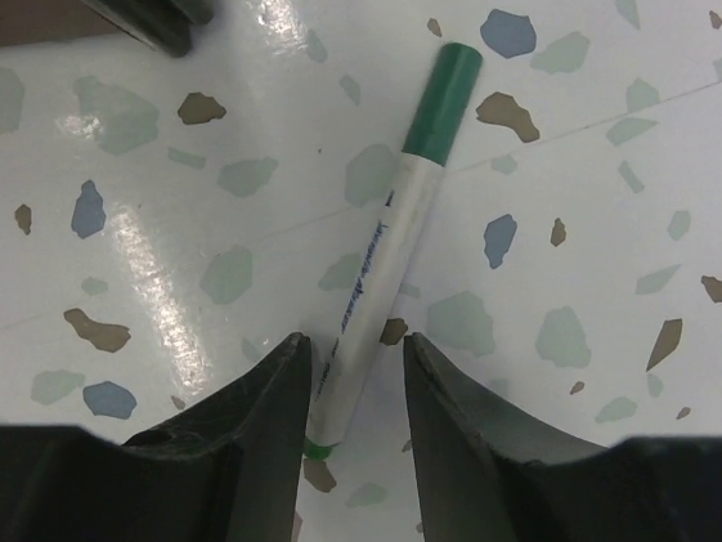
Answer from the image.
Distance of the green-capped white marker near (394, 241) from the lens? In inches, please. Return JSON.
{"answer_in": 5.5}
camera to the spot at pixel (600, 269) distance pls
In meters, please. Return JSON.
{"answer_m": 0.154}
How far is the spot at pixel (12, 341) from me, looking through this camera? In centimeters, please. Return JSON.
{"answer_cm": 14.6}
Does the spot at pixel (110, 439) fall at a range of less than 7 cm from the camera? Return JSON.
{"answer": false}
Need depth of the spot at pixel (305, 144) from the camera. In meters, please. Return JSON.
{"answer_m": 0.142}
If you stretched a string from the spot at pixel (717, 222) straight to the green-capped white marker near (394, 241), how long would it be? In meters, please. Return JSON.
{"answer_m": 0.100}
